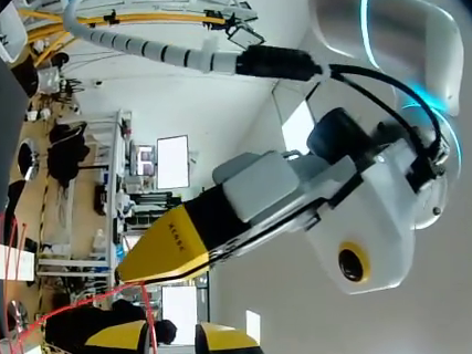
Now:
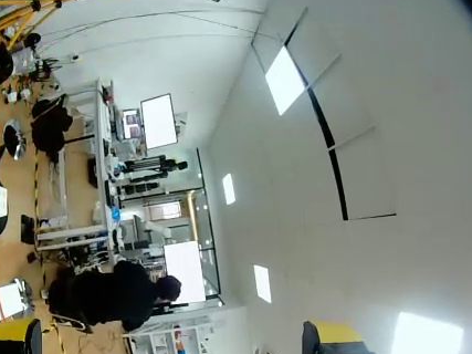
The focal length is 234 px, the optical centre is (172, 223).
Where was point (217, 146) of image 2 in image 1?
hidden
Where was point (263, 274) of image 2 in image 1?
[255, 321]
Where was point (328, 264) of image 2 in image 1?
[321, 320]
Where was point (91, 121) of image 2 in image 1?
[106, 151]
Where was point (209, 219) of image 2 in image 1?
hidden
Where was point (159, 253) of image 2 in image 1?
[156, 291]
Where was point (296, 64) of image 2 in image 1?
[314, 120]
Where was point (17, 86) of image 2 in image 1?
[37, 104]
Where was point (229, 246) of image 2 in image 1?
[224, 289]
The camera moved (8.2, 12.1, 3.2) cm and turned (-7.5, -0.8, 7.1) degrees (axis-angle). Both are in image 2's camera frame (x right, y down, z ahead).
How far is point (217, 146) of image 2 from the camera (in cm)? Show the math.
Same point in image 1: hidden, so can't triangulate
Estimated depth ~ 520.5 cm
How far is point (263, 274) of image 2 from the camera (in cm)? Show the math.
Same point in image 1: (255, 321)
Lens distortion: too large to triangulate
Estimated depth ~ 355.6 cm
